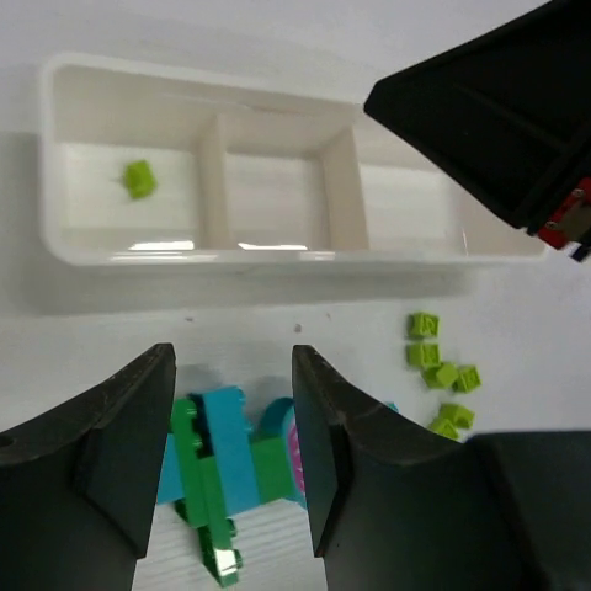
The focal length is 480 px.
Choose true or false: in the wrist camera view, the gripper is to the left of the small yellow-green lego cube at <421, 353>.
[A] true
[B] false
-> A
Which side of the small yellow-green lego cube at <421, 353>, left or right from the camera's view, can a gripper come in from sideways with no risk of bumping the green brick at <271, 464>?
[A] right
[B] left
-> A
